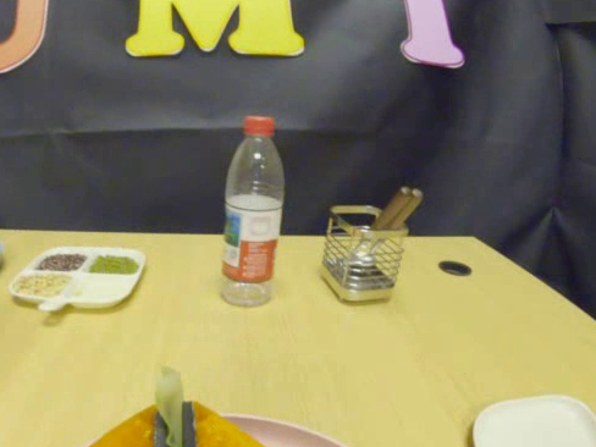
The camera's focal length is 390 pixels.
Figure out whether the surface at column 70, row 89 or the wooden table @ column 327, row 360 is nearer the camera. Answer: the wooden table @ column 327, row 360
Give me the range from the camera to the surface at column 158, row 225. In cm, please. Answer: 73.8 centimetres
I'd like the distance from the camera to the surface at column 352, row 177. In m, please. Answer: 0.822 metres
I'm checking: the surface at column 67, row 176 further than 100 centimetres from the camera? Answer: nope
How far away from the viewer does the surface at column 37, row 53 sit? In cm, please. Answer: 57.6 centimetres
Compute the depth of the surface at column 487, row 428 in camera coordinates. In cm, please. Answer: 24.3 centimetres
